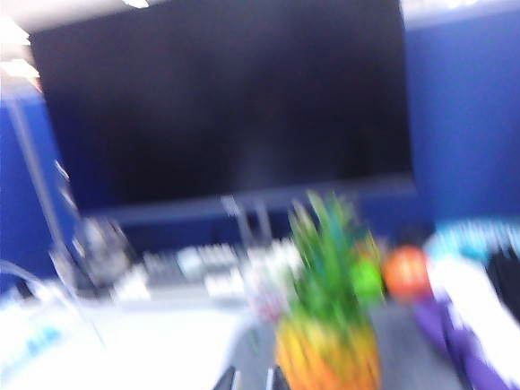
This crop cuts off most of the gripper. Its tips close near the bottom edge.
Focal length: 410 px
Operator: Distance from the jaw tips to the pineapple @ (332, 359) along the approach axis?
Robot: ~17.3 centimetres
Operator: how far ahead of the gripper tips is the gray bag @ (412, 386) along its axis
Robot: ~20.9 centimetres
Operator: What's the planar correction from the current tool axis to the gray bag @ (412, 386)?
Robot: 13.0 centimetres to the right, 29.3 centimetres down
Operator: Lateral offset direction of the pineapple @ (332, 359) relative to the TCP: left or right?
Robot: Right
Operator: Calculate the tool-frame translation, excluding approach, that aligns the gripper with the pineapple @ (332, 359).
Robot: 4.0 centimetres to the right, 21.0 centimetres down
